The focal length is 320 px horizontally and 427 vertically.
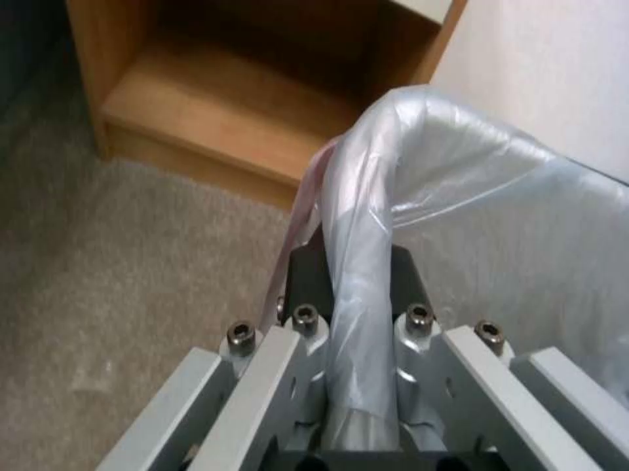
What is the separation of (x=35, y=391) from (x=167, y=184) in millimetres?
236

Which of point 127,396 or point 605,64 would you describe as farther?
point 605,64

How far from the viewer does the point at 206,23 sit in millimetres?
567

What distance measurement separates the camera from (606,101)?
0.698 metres

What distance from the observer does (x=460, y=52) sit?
663 millimetres

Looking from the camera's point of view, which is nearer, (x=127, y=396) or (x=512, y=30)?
(x=127, y=396)

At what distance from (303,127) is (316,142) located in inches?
1.24

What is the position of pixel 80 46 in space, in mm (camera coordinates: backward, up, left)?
(-361, 162, 267)

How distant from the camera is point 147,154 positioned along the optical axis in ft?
1.490

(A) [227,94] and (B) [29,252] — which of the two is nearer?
(B) [29,252]

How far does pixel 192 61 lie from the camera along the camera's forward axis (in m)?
0.508

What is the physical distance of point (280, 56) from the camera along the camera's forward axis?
0.589m

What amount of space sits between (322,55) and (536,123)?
52.2 centimetres

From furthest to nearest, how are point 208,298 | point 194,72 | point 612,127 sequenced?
point 612,127 > point 194,72 > point 208,298

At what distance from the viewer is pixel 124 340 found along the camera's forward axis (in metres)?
0.361

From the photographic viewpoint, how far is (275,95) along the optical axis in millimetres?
534

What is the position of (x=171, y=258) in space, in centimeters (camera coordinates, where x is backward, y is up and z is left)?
(-41.9, -2.3, 18.8)

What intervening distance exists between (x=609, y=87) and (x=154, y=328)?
3.062ft

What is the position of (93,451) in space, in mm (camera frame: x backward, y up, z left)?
(-309, -160, 217)

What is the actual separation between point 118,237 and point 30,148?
155 mm

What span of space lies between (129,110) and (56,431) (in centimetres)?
29.4

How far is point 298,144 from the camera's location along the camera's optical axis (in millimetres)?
494

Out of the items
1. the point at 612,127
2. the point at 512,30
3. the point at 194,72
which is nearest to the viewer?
the point at 194,72
